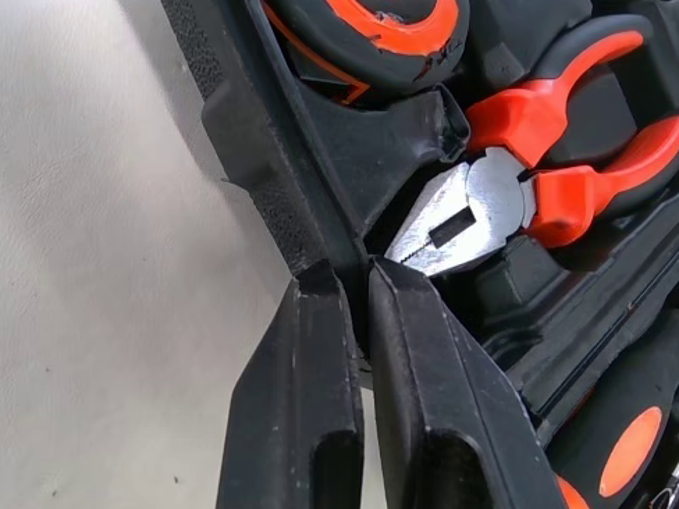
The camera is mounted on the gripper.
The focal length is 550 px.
Query: Compute the depth of the surface at <89, 262> in camera coordinates. (in cm) Format: JSON
Result: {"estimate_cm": 10.5}
Query: How far is the surface at <134, 435> from the surface at <89, 262> in cm? Format: JSON
Result: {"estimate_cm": 3.5}
Query: Which object lies further away from the lens, the surface at <265, 451> or the surface at <64, 174>? Format: JSON
Result: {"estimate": "surface at <64, 174>"}
Query: Taking 30 centimetres as the threshold, is the surface at <134, 435> beyond it from the camera? Format: JSON
Result: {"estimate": false}
Query: Distance from the surface at <142, 205> to the surface at <64, 174> in cm? Format: JSON
Result: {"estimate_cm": 1.6}
Query: What's the z-distance of the surface at <397, 66> from the camera in cm? Format: JSON
Result: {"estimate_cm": 10.5}
